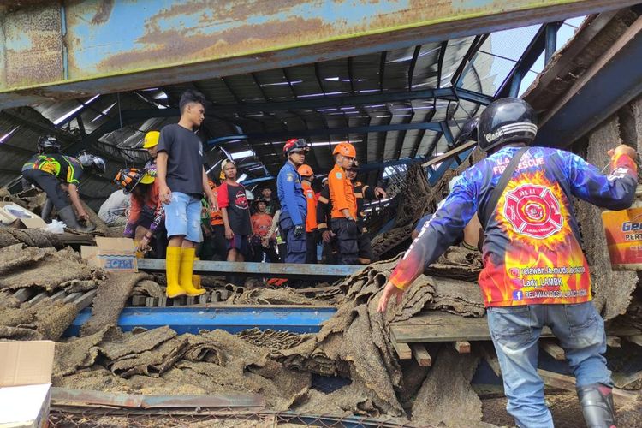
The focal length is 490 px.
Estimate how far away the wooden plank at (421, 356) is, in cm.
282.8
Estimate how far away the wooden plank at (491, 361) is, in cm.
300.2
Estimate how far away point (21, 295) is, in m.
3.641
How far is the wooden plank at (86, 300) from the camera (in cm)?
384.8
